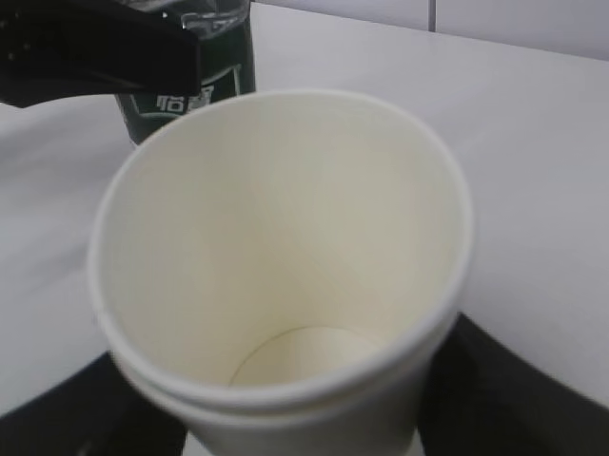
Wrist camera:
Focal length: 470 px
Distance of pixel (82, 110) from the lens? Depth: 470 millimeters.
Calculate the distance from pixel (552, 396) to pixel (82, 110). About 495 millimeters apart.
how far away is pixel (4, 378) from the camera in this shot Depth: 204 millimeters.
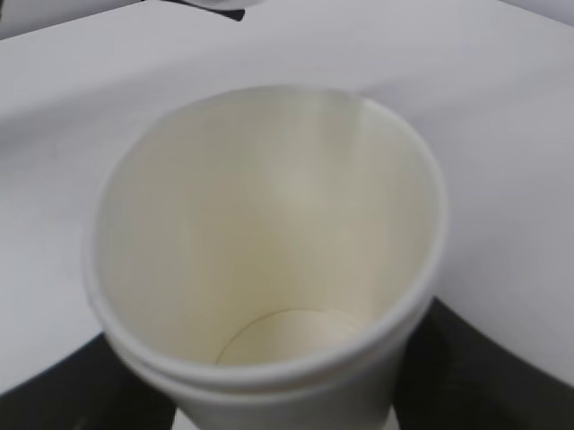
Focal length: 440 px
Distance of pixel (399, 71) from the lens? Depth: 369 millimeters.
Calculate the distance from pixel (81, 331) to pixel (176, 38). About 383 millimeters apart.
how far away is pixel (30, 287) from the camera in this shot Depth: 241 millimeters.
